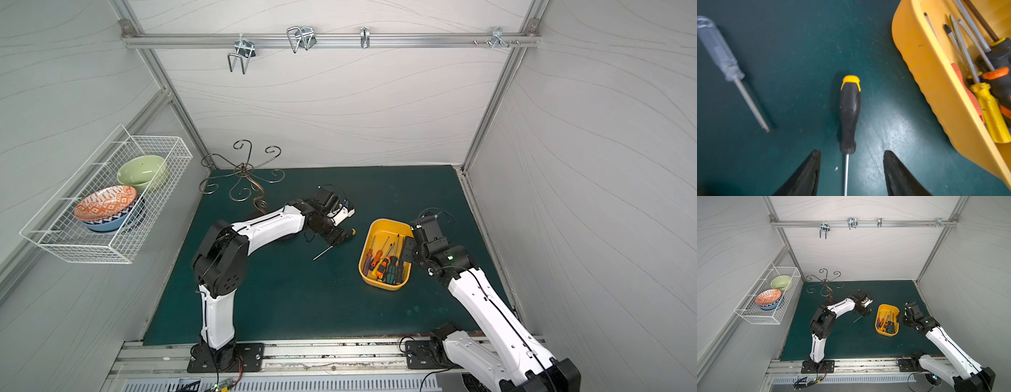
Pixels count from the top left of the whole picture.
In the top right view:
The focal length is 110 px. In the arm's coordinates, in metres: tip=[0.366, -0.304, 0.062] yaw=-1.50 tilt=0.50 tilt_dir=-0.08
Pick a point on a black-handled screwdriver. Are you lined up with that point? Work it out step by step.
Black-handled screwdriver: pixel (849, 115)
Going straight down, the gripper lands at: (849, 141)
Error right in the image ≈ 0.000 m
Error up in the image ≈ 0.029 m
Image right, in the arm's axes = (cos(yaw), sin(yaw)) = (cos(-1.50), sin(-1.50)) = (0.071, -0.997)
Image up, in the arm's axes = (-sin(yaw), cos(yaw)) = (0.997, 0.071)
Move = error right × image right + error up × image up = 0.000 × (0.071, -0.997) + 0.029 × (0.997, 0.071) = (0.029, 0.002) m
Goal = tip + move = (0.366, -0.304) + (0.029, 0.002) = (0.395, -0.302) m
Distance to move = √(0.029² + 0.002²) = 0.029 m
Lined up (within 0.02 m)? 0.029 ≥ 0.02, so no
